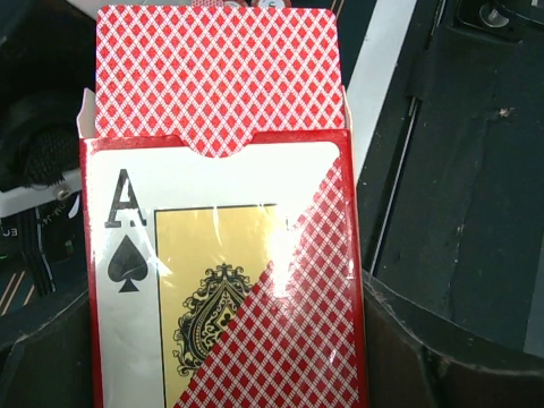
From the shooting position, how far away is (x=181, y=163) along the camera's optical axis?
0.340 feet

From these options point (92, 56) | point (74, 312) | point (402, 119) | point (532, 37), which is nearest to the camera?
point (74, 312)

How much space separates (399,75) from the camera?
44.0cm

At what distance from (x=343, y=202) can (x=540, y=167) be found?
38.8 cm

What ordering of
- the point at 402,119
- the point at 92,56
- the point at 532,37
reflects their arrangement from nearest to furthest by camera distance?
1. the point at 92,56
2. the point at 402,119
3. the point at 532,37

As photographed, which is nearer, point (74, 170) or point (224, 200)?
point (224, 200)

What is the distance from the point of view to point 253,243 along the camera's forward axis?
0.104m

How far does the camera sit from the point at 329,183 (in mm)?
108

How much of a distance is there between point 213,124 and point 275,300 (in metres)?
0.044

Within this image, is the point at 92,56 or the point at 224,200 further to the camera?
the point at 92,56

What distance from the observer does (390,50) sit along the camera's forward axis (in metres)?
0.445

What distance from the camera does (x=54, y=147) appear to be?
129 mm

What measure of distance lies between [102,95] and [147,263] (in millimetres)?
42

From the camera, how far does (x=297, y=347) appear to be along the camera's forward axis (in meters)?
0.102

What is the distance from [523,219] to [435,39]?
19.4 centimetres

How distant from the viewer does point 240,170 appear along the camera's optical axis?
105 mm

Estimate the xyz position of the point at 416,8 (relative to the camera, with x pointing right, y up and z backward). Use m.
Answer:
(0.147, 0.199, -0.462)

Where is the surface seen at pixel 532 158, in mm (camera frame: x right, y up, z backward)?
(241, 42, -421)

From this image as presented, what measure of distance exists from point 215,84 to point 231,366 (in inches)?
2.64

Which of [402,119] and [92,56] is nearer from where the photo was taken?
[92,56]

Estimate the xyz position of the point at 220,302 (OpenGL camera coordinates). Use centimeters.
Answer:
(-1.2, -2.2, -10.1)

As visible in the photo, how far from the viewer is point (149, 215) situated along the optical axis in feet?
0.332

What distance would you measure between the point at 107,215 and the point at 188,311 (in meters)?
0.029
